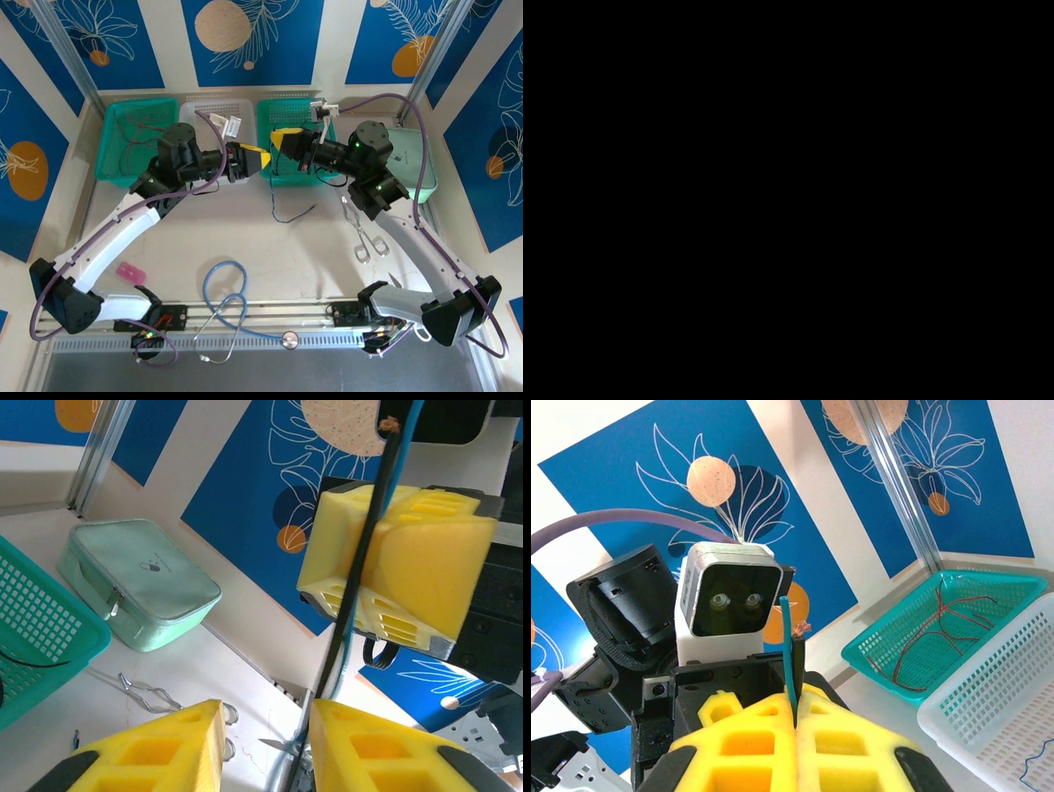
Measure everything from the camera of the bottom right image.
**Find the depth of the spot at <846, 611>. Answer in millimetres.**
Approx. 835mm.

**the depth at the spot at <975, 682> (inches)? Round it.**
Approx. 20in.

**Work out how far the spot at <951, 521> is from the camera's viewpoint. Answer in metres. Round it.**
Approx. 0.74m.

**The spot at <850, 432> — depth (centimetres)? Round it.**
Approx. 75cm.

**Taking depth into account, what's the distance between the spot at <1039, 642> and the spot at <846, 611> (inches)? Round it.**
Approx. 16in.

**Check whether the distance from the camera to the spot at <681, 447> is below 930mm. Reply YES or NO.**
YES.

